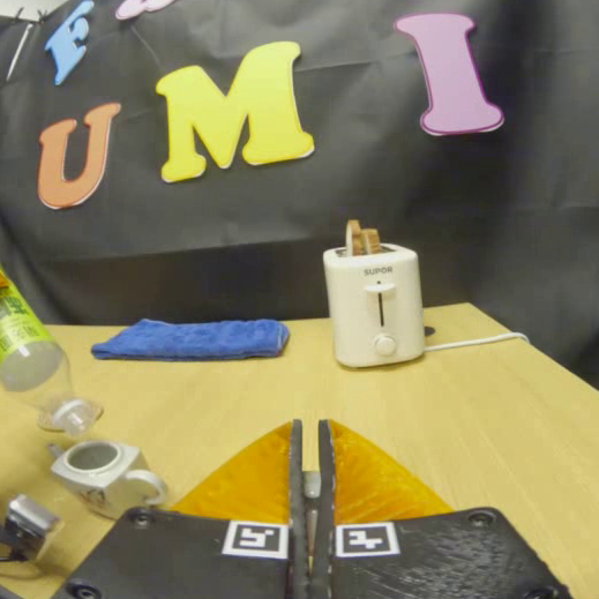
Edge to edge, the white toaster spans 12 cm.
Checking the bottle against the white toaster, the one with less depth is the bottle.
